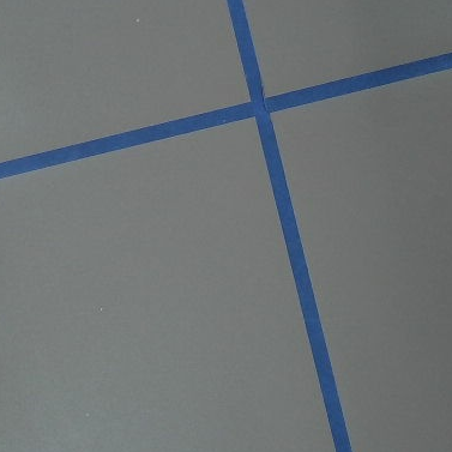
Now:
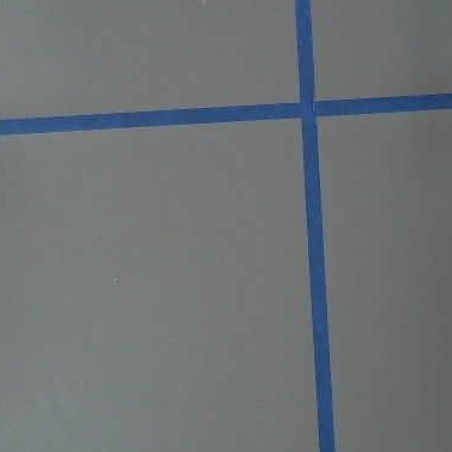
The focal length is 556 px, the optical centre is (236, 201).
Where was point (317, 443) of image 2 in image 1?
[329, 432]
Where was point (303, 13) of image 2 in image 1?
[238, 13]
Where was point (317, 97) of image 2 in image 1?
[267, 94]
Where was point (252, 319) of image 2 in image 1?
[243, 323]
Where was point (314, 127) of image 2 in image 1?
[269, 123]
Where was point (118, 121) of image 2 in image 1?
[75, 153]
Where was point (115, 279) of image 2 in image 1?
[102, 309]
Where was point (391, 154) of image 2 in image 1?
[349, 135]
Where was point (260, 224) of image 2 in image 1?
[234, 228]
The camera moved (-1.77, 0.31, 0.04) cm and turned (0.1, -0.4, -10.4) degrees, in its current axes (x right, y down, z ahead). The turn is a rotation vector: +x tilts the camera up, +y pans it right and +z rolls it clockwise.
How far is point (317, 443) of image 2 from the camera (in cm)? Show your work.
In image 1: (329, 432)
Lens distortion: small
With the camera's turn undone = (329, 432) rotated by (-0.1, 0.4, 10.4) degrees = (290, 447)
Parallax in x = 290 - 317 = -27 px
Pixels from centre = 290 - 236 = 54 px
Depth = (focal length * move right - pixels from centre * move ahead) / parallax = (556 * (-1.77) - 54 * 0.04) / (-27) = (-984.12 - 2.16) / (-27) = -986.28 / (-27) = 36.5 cm
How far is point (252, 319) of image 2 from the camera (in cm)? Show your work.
In image 1: (243, 323)
Lens distortion: small
With the camera's turn undone = (243, 323) rotated by (-0.1, 0.4, 10.4) degrees = (225, 324)
Parallax in x = 225 - 252 = -27 px
Pixels from centre = 225 - 236 = -11 px
Depth = (focal length * move right - pixels from centre * move ahead) / parallax = (556 * (-1.77) - (-11) * 0.04) / (-27) = (-984.12 - (-0.44)) / (-27) = -983.68 / (-27) = 36.4 cm
